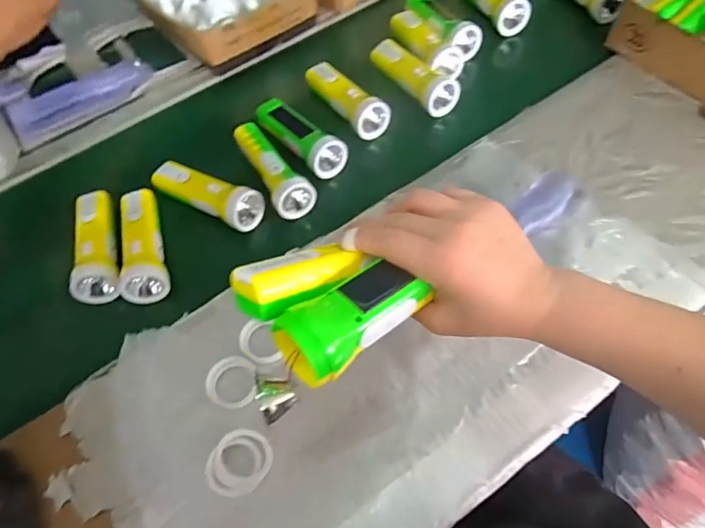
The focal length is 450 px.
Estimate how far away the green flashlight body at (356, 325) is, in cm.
27.8
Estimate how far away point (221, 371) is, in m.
0.472
